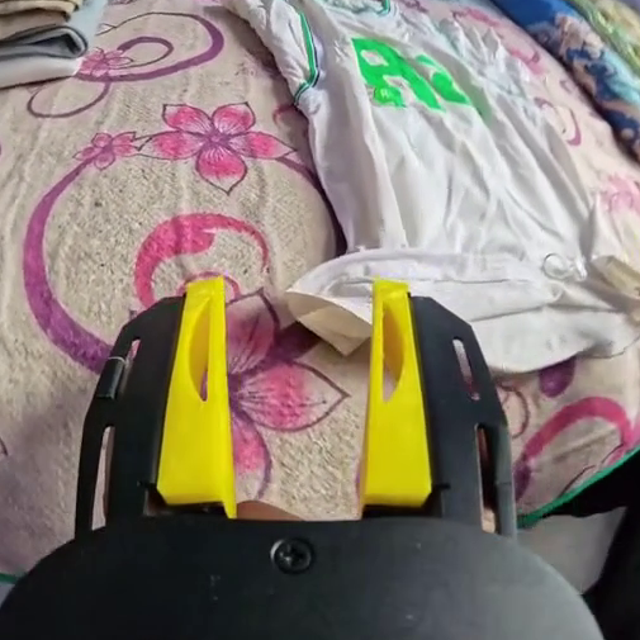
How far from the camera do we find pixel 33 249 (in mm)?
246

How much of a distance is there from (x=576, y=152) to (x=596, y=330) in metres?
0.462

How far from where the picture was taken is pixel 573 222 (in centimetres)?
43.8

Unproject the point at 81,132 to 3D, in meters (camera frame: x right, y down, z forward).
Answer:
(-0.270, -0.206, 0.310)

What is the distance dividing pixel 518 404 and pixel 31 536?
41.9 centimetres

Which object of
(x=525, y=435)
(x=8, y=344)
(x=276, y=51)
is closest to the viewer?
(x=8, y=344)

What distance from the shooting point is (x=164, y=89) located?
0.368 meters

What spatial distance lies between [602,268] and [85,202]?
62.9cm

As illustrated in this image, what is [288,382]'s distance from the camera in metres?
0.264

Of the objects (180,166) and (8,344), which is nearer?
(8,344)

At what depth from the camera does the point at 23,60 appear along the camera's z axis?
285 millimetres

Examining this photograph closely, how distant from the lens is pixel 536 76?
2.345ft

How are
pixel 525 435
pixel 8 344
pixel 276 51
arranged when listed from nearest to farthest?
pixel 8 344 < pixel 525 435 < pixel 276 51

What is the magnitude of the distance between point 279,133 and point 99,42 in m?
0.368

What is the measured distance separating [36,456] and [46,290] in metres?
0.132

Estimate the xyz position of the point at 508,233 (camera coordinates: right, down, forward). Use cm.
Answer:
(22.5, -9.7, 38.2)

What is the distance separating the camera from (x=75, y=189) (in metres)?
0.279

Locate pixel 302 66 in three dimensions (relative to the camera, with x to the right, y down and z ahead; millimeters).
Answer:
(-22, -359, 427)

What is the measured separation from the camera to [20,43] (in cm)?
26.4

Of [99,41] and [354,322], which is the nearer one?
[354,322]

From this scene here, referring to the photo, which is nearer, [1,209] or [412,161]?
[1,209]

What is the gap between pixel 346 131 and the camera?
1.222ft

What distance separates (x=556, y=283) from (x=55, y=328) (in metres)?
0.518
